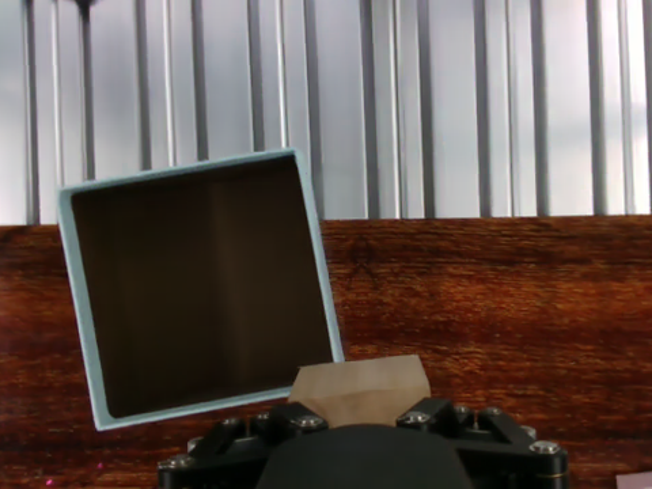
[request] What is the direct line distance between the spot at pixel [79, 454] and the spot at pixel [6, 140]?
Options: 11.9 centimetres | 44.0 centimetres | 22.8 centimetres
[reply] 22.8 centimetres
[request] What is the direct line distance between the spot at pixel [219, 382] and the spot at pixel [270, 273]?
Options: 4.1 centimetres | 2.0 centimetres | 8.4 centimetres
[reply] 8.4 centimetres
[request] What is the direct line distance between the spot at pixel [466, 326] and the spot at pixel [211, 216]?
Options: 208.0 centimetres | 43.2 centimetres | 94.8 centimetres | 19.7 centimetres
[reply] 19.7 centimetres
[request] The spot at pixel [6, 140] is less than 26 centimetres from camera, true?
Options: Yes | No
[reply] No
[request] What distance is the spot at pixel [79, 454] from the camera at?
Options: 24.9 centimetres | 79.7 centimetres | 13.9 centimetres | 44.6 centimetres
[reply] 44.6 centimetres
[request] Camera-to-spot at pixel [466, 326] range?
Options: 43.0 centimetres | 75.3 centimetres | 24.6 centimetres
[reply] 43.0 centimetres
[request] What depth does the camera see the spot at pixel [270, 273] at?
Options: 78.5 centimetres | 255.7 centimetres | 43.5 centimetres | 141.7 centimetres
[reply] 43.5 centimetres
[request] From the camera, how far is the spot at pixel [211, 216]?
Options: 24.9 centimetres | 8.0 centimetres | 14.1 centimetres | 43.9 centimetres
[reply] 43.9 centimetres
